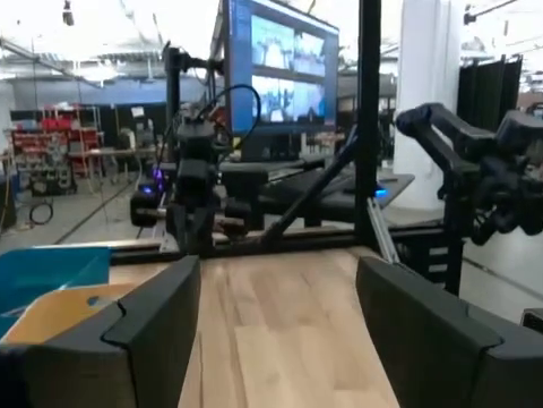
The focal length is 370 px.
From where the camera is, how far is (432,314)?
0.237 ft

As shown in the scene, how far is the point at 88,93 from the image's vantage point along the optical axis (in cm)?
399.3

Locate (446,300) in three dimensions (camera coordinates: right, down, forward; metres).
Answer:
(0.036, 0.020, 0.078)

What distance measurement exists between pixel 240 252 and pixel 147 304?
19.24 inches

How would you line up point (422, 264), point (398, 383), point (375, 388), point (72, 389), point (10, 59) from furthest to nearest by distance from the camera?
point (10, 59) → point (422, 264) → point (375, 388) → point (398, 383) → point (72, 389)

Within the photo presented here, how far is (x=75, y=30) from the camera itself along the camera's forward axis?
3.733 m

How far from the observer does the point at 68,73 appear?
3.834 metres

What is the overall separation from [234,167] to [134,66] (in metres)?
3.950

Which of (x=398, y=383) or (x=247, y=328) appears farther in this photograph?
(x=247, y=328)

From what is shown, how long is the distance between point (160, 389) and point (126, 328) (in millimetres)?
17

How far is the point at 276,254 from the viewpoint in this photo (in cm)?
56.2

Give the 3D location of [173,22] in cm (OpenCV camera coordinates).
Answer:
(-105.2, -194.4, 385.7)

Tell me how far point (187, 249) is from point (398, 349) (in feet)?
1.472

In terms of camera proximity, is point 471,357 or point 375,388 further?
point 375,388

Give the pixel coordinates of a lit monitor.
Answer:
(277, 68)

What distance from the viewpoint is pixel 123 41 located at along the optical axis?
3.844m

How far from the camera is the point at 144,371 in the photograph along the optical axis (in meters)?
0.062

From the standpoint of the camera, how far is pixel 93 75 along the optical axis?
3914 millimetres
